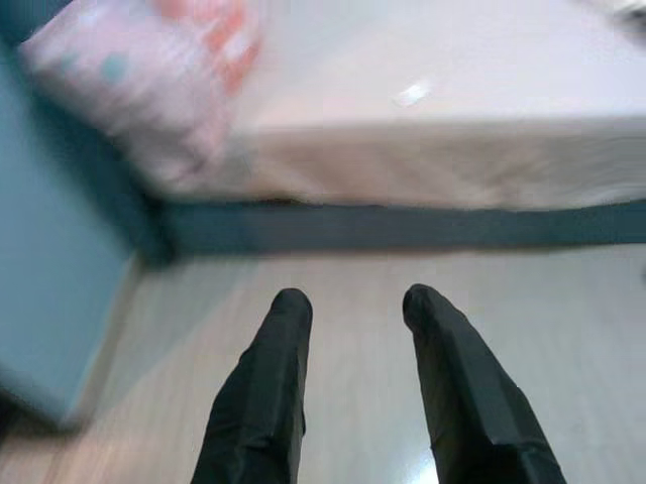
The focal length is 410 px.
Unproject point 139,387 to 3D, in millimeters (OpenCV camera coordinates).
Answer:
(-407, 323, 887)

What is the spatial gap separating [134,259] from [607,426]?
3.750ft

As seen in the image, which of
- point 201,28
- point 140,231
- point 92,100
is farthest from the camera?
point 140,231

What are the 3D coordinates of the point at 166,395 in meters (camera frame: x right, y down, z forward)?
(-0.345, 0.336, 0.876)

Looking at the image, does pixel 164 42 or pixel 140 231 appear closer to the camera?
pixel 164 42

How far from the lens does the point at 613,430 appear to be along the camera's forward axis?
2.738 feet

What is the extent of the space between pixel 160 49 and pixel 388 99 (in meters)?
0.455

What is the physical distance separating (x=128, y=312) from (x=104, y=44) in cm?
62.3

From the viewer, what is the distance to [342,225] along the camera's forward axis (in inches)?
40.23

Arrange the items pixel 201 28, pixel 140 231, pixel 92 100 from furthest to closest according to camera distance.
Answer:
pixel 140 231, pixel 201 28, pixel 92 100

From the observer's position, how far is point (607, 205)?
1.024 m

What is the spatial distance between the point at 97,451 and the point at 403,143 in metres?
0.875

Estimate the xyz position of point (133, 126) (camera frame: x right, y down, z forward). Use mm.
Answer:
(-342, -200, 724)

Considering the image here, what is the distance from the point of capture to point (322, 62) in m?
0.987

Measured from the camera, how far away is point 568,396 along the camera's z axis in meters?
0.879

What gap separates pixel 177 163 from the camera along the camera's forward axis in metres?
0.791

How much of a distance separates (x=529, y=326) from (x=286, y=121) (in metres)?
0.748

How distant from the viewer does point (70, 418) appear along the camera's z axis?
0.799 meters

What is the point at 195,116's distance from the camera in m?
0.739

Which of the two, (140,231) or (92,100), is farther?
(140,231)

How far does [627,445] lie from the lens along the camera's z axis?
0.816m

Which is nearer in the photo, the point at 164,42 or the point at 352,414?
the point at 164,42

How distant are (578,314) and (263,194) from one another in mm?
823
